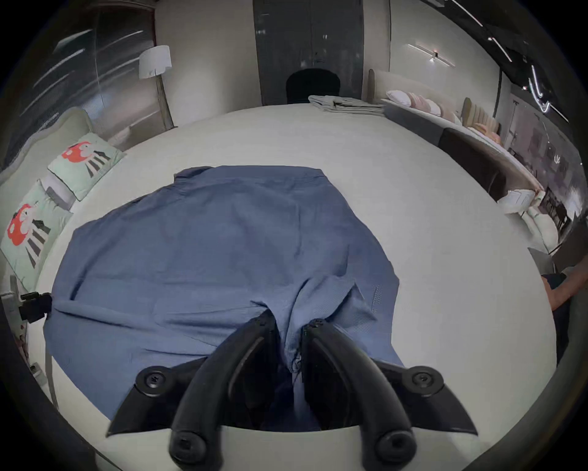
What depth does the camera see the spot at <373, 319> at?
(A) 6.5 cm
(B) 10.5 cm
B
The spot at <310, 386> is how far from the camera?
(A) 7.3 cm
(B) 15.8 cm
A
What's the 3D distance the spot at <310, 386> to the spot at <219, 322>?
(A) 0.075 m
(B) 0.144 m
A
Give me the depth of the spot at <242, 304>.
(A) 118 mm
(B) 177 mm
A
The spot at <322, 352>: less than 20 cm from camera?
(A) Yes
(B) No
A
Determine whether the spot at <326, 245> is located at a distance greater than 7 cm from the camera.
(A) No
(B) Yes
B
